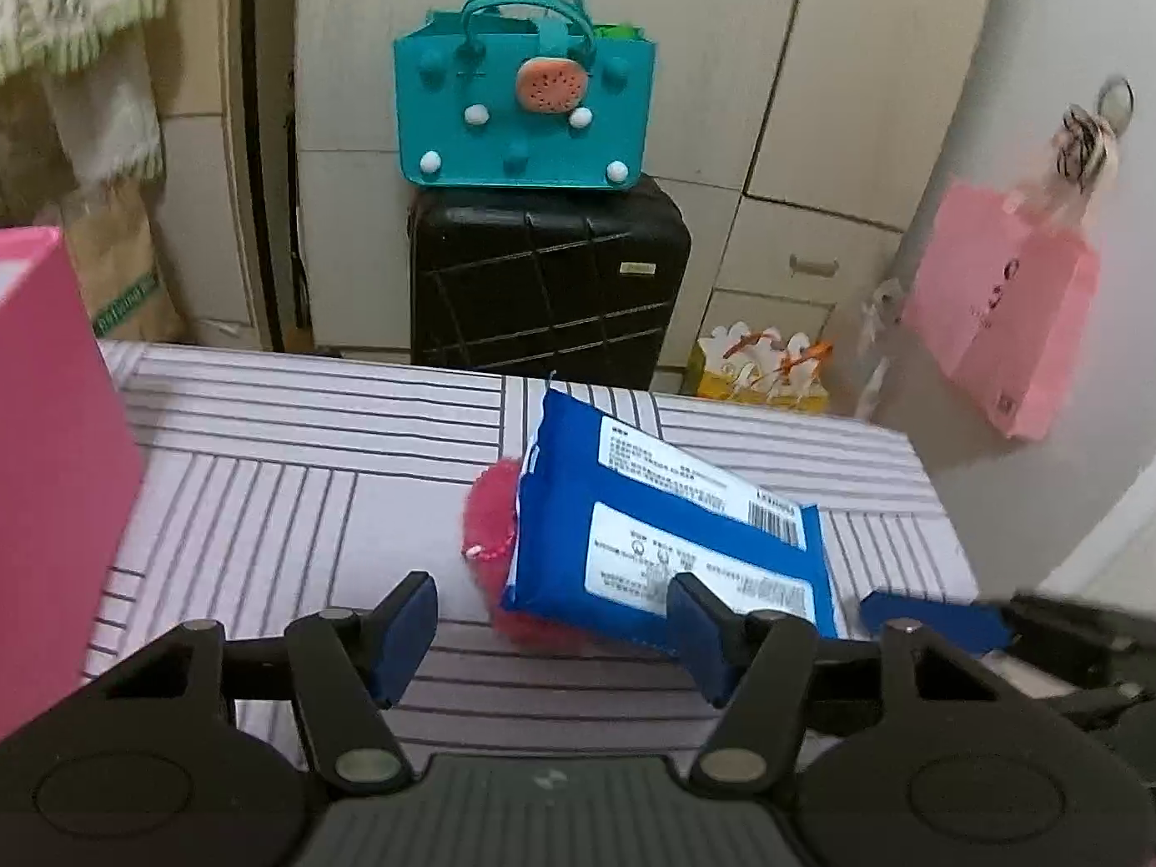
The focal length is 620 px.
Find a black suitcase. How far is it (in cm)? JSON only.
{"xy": [523, 280], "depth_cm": 75.2}
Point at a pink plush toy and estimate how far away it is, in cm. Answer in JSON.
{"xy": [490, 506], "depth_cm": 19.6}
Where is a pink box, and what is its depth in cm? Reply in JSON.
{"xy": [22, 439], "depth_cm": 12.8}
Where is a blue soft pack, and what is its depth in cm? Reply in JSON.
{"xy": [615, 510], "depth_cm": 18.4}
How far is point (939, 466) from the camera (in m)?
0.851
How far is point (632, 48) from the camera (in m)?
0.600
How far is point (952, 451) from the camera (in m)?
0.818
